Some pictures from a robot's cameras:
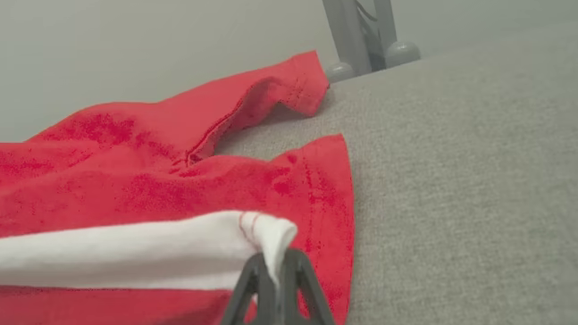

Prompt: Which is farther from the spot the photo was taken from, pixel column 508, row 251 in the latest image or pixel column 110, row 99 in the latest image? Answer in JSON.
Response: {"answer": "pixel column 110, row 99 in the latest image"}

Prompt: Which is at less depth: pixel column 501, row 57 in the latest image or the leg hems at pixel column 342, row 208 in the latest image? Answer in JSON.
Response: {"answer": "leg hems at pixel column 342, row 208 in the latest image"}

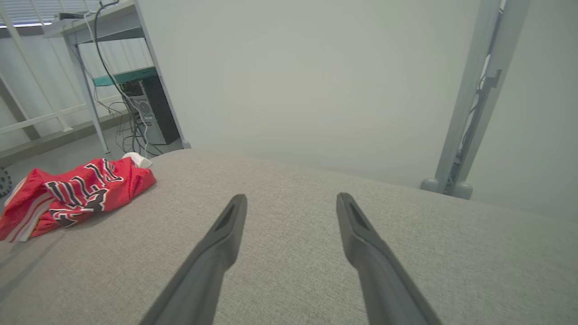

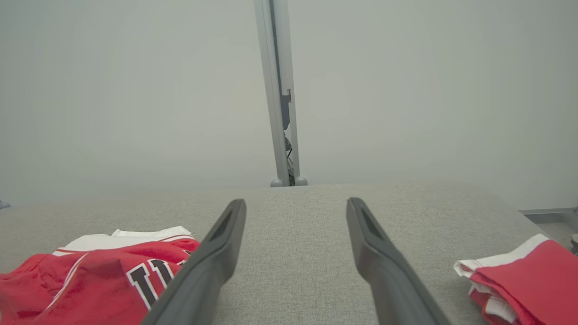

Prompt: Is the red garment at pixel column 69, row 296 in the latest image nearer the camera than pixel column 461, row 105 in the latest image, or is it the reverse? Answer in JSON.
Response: {"answer": "red garment at pixel column 69, row 296 in the latest image"}

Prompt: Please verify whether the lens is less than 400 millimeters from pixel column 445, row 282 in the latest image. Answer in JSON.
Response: {"answer": true}

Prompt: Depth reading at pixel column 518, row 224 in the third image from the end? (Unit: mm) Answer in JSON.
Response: {"answer_mm": 143}

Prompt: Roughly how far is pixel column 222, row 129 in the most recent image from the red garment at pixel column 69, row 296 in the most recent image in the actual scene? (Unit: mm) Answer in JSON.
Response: {"answer_mm": 570}

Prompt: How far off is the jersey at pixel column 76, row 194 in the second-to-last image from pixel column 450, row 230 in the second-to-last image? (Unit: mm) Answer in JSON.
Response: {"answer_mm": 524}

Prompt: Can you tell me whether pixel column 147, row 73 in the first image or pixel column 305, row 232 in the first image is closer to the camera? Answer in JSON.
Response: {"answer": "pixel column 305, row 232 in the first image"}

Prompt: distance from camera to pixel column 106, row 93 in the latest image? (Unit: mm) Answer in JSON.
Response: {"answer_mm": 683}

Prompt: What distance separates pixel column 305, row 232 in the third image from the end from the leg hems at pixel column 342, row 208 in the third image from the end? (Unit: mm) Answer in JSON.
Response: {"answer_mm": 17}

